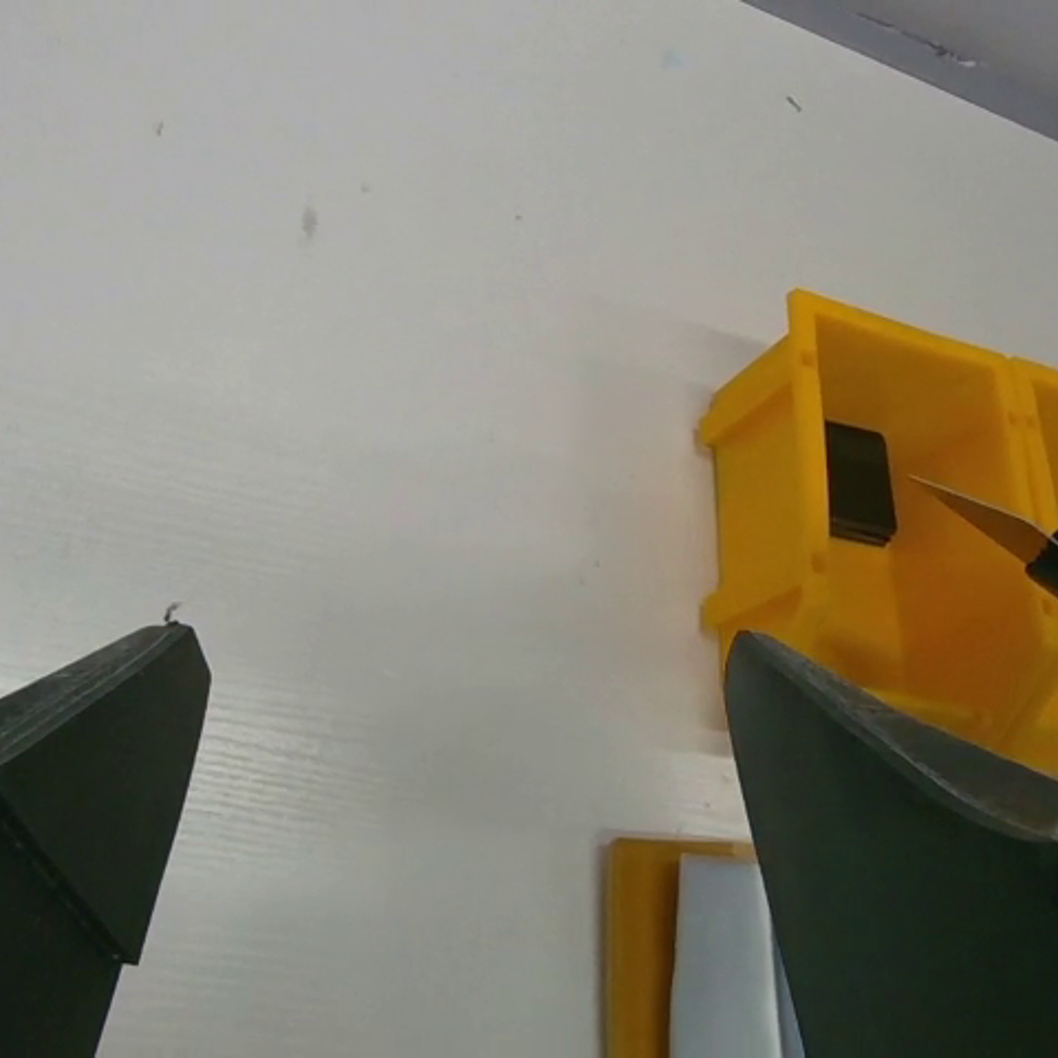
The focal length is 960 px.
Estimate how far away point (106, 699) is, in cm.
11.4
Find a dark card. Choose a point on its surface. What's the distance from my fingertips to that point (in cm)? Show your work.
Where the fingertips would meet: pixel (460, 646), depth ≈ 14.9 cm
Dark card: pixel (860, 481), depth ≈ 45.9 cm
Ahead = object depth - fingertip depth = 45.9 - 14.9 = 31.0 cm
Right of the fingertips ≈ 18.3 cm
Down from the fingertips ≈ -4.5 cm
Distance = sqrt(ahead^2 + right^2 + down^2) = sqrt(31.0^2 + 18.3^2 + (-4.5)^2) = 36.3 cm
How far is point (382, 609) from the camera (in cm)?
36.6
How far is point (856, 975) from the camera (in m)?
0.094
